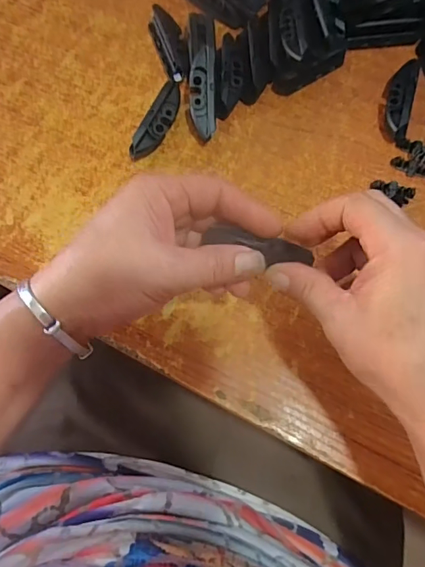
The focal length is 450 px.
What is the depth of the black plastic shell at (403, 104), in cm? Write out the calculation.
Edges: (410, 59), (392, 140)
Physical size ≈ 7.0 cm
Size in the image = sqrt((410 - 392)^2 + (140 - 59)^2) = 83 px
Depth = focal length * physical size / size in the image = 450 * 7.0 / 83 = 38.0 cm
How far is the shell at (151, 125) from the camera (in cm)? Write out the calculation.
Edges: (179, 85), (133, 160)
Physical size ≈ 7.3 cm
Size in the image = sqrt((179 - 133)^2 + (160 - 85)^2) = 88 px
Depth = focal length * physical size / size in the image = 450 * 7.3 / 88 = 37.3 cm
